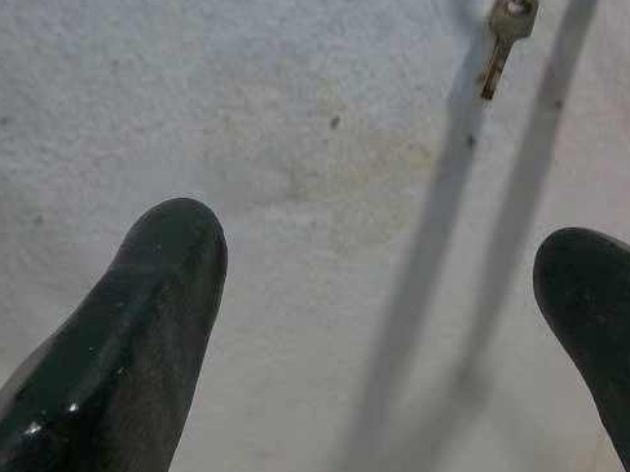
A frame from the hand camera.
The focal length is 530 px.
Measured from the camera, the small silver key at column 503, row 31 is 20.2 cm away.
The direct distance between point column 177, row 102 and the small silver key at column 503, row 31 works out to 13.0 cm.
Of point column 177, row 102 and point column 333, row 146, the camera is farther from point column 333, row 146.
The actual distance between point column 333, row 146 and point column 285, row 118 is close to 2.3 cm.
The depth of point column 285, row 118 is 17.9 cm.
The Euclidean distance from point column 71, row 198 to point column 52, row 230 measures 1.2 cm.
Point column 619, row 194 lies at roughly 29.1 cm from the camera.
